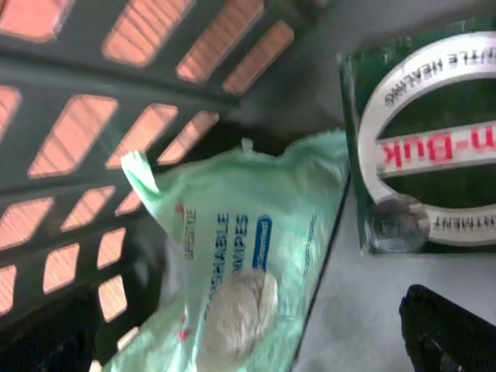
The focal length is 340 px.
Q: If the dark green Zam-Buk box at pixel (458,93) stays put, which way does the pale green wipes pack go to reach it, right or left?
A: Right
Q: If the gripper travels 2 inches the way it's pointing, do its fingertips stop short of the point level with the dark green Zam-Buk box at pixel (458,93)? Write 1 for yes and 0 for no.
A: 0
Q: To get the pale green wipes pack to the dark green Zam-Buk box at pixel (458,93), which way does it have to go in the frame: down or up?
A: Up
